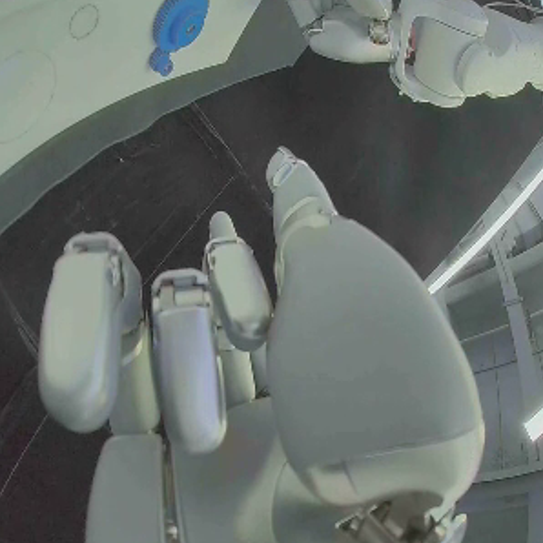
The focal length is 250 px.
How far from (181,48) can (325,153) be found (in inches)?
31.37

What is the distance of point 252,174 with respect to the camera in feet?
3.14

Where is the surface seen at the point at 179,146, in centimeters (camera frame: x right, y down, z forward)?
(-32.4, -33.9, 77.8)

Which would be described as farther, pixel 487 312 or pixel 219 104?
pixel 487 312

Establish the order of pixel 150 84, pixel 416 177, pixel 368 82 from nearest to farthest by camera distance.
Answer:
1. pixel 150 84
2. pixel 368 82
3. pixel 416 177

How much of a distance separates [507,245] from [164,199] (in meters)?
3.48

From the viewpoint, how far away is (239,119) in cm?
86.5

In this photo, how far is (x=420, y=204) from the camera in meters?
0.99

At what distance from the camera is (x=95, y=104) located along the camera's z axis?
18.3 centimetres

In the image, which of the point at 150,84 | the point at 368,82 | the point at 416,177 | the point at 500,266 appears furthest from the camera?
the point at 500,266

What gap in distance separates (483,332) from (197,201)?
302.4 cm

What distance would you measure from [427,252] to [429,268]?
83mm

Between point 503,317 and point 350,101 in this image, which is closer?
point 350,101

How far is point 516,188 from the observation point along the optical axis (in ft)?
6.26

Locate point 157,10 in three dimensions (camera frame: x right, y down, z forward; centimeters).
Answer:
(-10.6, -18.0, 15.5)

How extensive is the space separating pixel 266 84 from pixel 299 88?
0.12 m

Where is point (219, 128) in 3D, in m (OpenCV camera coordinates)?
(-0.208, -0.438, 0.877)

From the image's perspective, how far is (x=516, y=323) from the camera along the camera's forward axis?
1550 mm

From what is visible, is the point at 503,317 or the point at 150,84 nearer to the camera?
the point at 150,84

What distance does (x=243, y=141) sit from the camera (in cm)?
90.2

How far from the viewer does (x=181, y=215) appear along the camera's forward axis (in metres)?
0.79

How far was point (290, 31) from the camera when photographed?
43.7 centimetres

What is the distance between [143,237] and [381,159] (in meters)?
0.93
